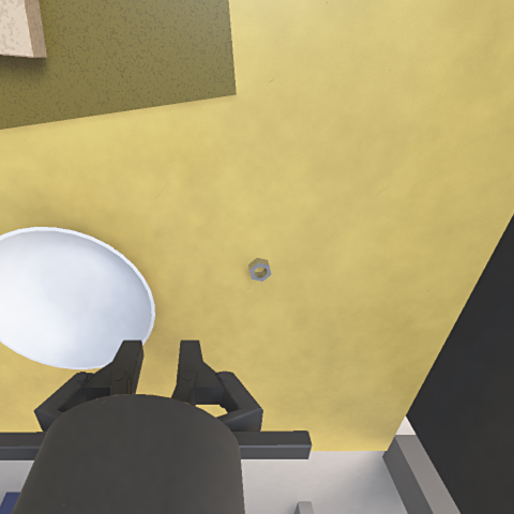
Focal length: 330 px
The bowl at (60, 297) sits 21.8 centimetres from the gripper's fingertips.
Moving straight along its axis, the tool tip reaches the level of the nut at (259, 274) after 15.7 centimetres.
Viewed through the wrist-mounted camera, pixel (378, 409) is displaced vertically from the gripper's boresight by 28.5 centimetres down.
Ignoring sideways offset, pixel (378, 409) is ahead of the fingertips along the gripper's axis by 16.7 centimetres.
